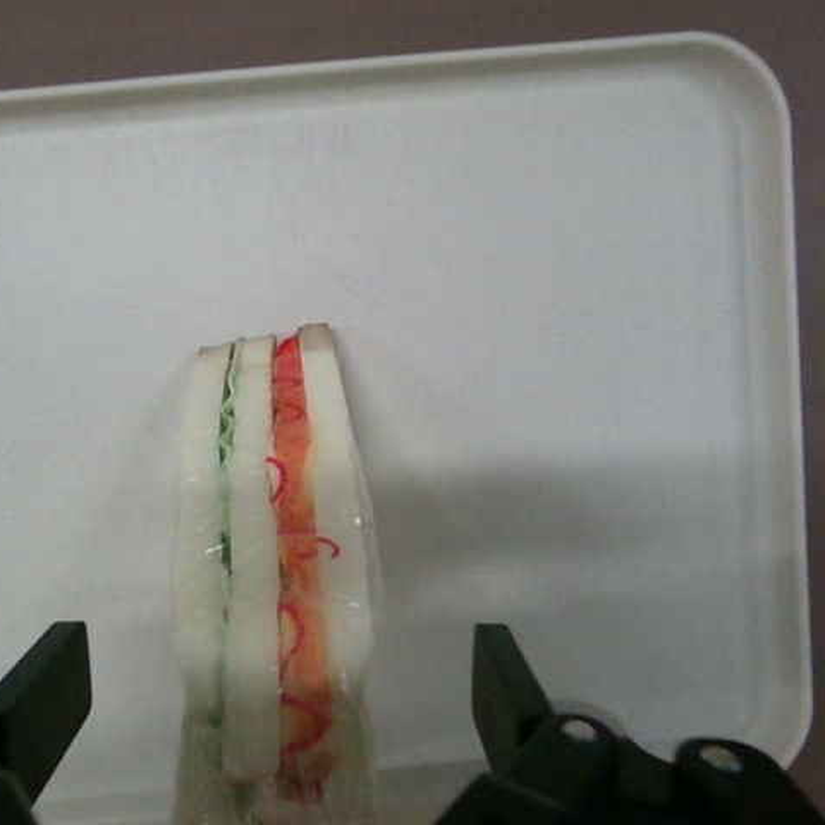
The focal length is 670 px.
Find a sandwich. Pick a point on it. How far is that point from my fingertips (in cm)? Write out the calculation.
Where the fingertips would meet: at (287, 635), depth ≈ 16.3 cm
Sandwich: at (270, 568), depth ≈ 16.0 cm
Ahead = object depth - fingertip depth = 16.0 - 16.3 = -0.3 cm
Right of the fingertips ≈ -0.4 cm
Down from the fingertips ≈ -1.7 cm
Total distance = √(ahead² + right² + down²) = √((-0.3)² + (-0.4)² + (-1.7)²) = 1.8 cm
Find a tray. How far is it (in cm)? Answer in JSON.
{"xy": [607, 260], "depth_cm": 23.1}
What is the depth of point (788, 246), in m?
0.23
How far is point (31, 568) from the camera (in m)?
0.23
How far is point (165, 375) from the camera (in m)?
0.23
